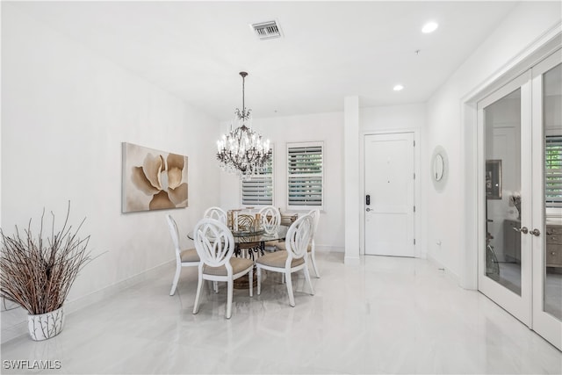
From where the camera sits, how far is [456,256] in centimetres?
354

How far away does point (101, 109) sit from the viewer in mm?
3119

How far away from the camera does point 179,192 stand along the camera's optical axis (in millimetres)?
4441

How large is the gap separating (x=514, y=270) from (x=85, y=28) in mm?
4766

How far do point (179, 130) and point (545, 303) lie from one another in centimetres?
494

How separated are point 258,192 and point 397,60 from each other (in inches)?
142

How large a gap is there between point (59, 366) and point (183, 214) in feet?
9.33

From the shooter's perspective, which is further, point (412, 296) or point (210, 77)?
point (210, 77)

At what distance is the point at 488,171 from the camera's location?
2998mm

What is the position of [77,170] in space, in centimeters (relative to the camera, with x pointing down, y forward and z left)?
(-18, 284, 215)

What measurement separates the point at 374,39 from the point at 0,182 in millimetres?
3631

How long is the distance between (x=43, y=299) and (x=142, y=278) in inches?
57.6

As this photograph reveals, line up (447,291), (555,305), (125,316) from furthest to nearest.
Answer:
(447,291) > (125,316) > (555,305)

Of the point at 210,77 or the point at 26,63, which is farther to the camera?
the point at 210,77

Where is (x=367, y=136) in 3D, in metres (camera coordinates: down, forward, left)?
(-0.98, 5.15, -1.66)

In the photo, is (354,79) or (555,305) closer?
(555,305)

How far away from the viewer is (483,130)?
10.2 ft

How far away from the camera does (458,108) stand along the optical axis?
345 centimetres

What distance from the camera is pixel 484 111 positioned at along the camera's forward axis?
10.2 feet

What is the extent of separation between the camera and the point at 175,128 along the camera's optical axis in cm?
445

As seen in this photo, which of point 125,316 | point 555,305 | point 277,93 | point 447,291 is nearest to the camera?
point 555,305

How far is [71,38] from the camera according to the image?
277cm

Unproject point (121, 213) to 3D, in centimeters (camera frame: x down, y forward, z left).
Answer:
(33, 339, 202)
